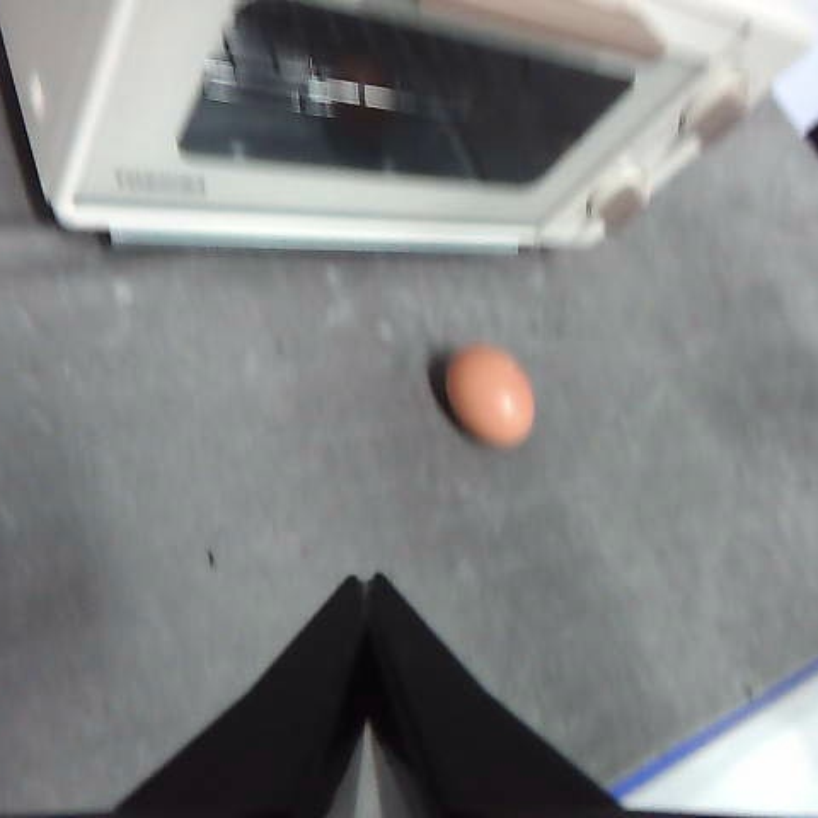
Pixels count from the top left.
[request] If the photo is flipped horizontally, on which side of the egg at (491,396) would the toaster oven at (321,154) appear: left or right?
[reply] right
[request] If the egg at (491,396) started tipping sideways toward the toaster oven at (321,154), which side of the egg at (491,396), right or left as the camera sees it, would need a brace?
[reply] left
